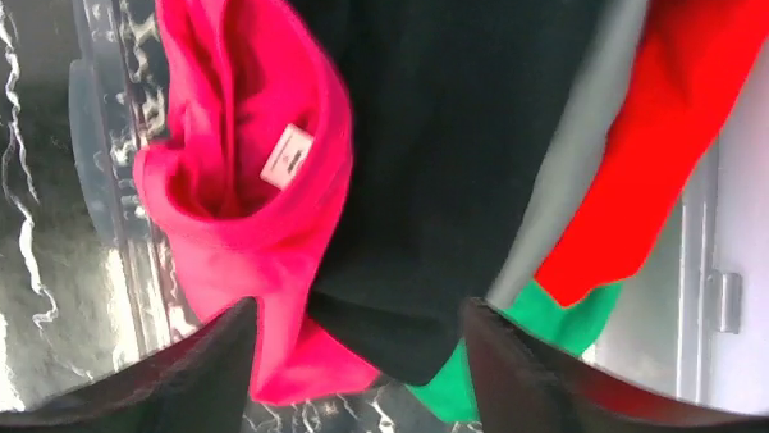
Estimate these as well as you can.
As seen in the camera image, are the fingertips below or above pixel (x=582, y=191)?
below
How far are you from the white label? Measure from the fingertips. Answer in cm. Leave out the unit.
9.3
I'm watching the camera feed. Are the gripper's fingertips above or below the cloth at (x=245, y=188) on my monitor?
below
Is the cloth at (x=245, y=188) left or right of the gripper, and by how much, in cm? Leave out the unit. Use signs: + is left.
+5.4
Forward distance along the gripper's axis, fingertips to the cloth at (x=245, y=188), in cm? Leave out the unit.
9.0
